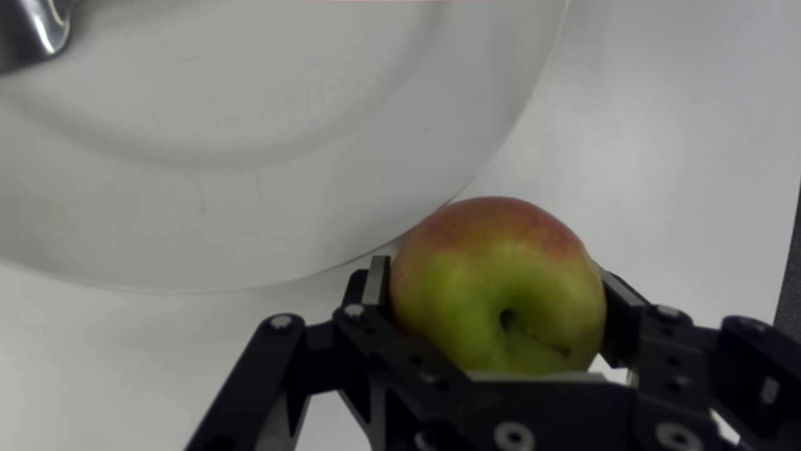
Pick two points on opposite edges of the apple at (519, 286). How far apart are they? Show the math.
Physical size: about 6.2 cm
Edges: (391, 276), (604, 294)
Size in pixels = sqrt((604 - 391)^2 + (294 - 276)^2) = 214 px
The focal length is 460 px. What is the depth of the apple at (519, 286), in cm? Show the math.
Distance = focal length * physical size / size in pixels = 460 * 6.2 / 214 = 13.3 cm
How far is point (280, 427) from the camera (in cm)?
9.1
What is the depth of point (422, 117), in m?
0.186
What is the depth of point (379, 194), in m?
0.187
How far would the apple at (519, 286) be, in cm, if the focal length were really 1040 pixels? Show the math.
Distance = focal length * physical size / size in pixels = 1040 * 6.2 / 214 = 30.1 cm
